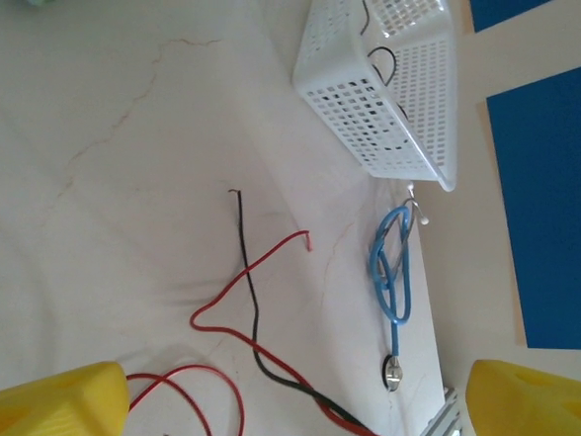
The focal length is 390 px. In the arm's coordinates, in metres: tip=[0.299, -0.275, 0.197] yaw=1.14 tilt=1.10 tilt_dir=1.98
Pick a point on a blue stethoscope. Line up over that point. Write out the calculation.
Blue stethoscope: at (384, 274)
Spot straight below the gripper: (23, 365)
Gap right in the image ≈ 0.404 m
Gap up in the image ≈ 0.102 m
Image right, in the arm's axes = (cos(yaw), sin(yaw)) = (cos(1.14), sin(1.14)) = (0.418, 0.909)
Image up, in the arm's axes = (-sin(yaw), cos(yaw)) = (-0.909, 0.418)
Move = gap right * image right + gap up * image up = 0.404 * (0.418, 0.909) + 0.102 * (-0.909, 0.418) = (0.076, 0.410) m
New position = tip + move = (0.299, -0.275) + (0.076, 0.410) = (0.375, 0.135) m
Length of the move = sqrt(0.076^2 + 0.410^2) = 0.417 m
Lined up before moving (within 0.02 m)? 0.417 >= 0.02, so no
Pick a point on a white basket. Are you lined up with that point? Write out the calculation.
White basket: at (409, 143)
Spot straight below the gripper: (23, 365)
Gap right in the image ≈ 0.288 m
Gap up in the image ≈ 0.214 m
Image right, in the arm's axes = (cos(yaw), sin(yaw)) = (cos(1.14), sin(1.14)) = (0.418, 0.909)
Image up, in the arm's axes = (-sin(yaw), cos(yaw)) = (-0.909, 0.418)
Move = gap right * image right + gap up * image up = 0.288 * (0.418, 0.909) + 0.214 * (-0.909, 0.418) = (-0.074, 0.351) m
New position = tip + move = (0.299, -0.275) + (-0.074, 0.351) = (0.225, 0.076) m
Length of the move = sqrt((-0.074)^2 + 0.351^2) = 0.359 m
Lined up (within 0.02 m)? 0.359 >= 0.02, so no
